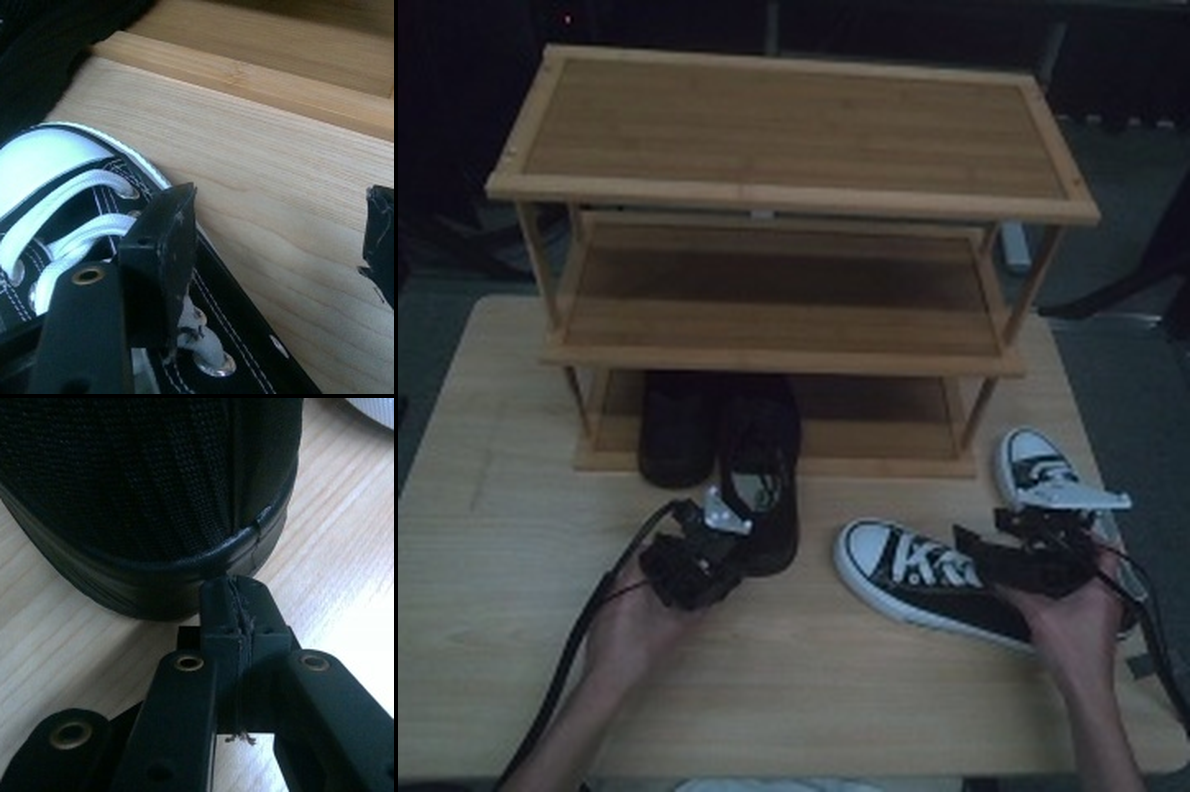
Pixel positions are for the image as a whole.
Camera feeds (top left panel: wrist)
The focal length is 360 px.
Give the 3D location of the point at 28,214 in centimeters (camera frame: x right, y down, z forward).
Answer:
(-5.9, 0.6, 13.6)

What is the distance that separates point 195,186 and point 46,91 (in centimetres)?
12.3

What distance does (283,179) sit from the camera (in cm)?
18.1

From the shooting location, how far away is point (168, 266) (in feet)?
0.249

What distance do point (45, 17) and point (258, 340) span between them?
0.734 feet

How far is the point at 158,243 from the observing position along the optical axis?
0.072 metres

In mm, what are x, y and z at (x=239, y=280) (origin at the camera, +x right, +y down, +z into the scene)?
(19, 37, 159)

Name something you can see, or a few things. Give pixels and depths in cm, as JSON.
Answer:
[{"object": "black-and-white canvas sneaker", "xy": [53, 247], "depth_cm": 13.4}]

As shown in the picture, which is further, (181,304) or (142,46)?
(142,46)

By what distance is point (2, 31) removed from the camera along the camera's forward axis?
20.7cm

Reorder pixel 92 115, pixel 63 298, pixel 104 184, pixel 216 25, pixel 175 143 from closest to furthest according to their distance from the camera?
pixel 63 298 → pixel 104 184 → pixel 175 143 → pixel 92 115 → pixel 216 25

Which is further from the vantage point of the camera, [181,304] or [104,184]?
[104,184]

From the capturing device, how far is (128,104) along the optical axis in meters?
0.233

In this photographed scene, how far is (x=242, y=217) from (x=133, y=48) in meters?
0.149

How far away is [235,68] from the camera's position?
21.9 cm

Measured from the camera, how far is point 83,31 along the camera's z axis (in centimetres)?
25.0

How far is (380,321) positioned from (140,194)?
110mm

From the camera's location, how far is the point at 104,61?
261mm
